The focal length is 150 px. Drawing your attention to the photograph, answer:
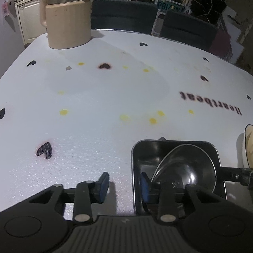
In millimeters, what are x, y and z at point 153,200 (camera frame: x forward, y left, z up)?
(87, -18, -48)

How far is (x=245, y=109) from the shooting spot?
362 millimetres

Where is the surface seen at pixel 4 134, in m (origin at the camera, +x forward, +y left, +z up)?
(0.211, 0.238, -0.007)

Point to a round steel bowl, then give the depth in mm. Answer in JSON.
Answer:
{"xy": [184, 167], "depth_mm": 191}

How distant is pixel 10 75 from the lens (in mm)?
303

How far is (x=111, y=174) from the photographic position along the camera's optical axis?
206mm

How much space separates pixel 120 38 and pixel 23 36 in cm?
235.2

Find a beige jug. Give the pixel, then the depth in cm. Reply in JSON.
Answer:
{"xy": [67, 25], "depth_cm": 31.7}

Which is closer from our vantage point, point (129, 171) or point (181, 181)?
point (181, 181)

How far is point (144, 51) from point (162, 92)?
192 millimetres

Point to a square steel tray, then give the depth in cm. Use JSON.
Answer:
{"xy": [145, 153], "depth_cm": 19.4}

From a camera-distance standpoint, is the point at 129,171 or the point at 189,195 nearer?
the point at 189,195

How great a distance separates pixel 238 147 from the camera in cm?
27.1

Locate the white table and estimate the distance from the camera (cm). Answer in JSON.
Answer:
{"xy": [106, 97], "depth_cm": 28.6}

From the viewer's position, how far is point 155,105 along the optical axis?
29.2cm

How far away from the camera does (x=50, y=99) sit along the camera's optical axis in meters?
0.27

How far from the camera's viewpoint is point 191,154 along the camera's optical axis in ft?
0.61

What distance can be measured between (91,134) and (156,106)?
0.461 feet

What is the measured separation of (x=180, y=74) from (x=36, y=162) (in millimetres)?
405

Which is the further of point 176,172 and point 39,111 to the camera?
point 39,111

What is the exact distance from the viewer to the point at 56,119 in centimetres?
24.4
